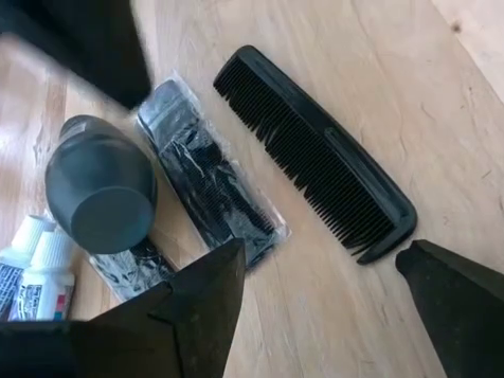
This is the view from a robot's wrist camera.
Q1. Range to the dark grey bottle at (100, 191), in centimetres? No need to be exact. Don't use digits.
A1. thirteen centimetres

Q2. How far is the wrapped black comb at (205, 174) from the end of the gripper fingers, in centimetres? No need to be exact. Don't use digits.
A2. eight centimetres

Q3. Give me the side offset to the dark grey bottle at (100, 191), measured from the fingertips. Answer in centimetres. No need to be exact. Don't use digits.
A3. nine centimetres to the left

